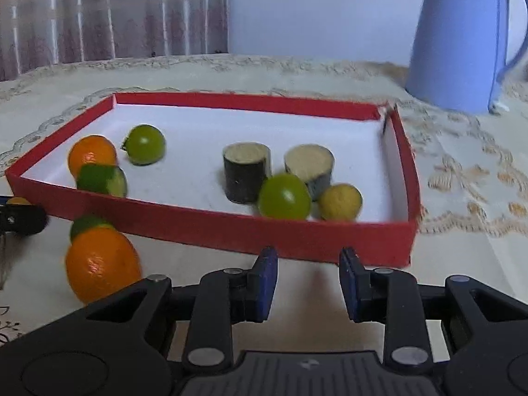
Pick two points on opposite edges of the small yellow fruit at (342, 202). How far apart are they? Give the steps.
Real size ≈ 2.9 cm
Opposite edges: (317, 202), (362, 202)
Size in the image = 362 - 317 = 45 px
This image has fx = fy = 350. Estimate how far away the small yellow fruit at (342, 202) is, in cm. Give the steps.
Distance = focal length × real size / size in the image = 350 × 2.9 / 45 = 22.6 cm
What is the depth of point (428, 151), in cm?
34.0
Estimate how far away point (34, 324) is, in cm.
13.2
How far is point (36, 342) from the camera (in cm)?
4.8
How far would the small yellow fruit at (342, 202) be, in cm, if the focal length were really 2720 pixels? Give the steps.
Distance = focal length × real size / size in the image = 2720 × 2.9 / 45 = 175.3 cm
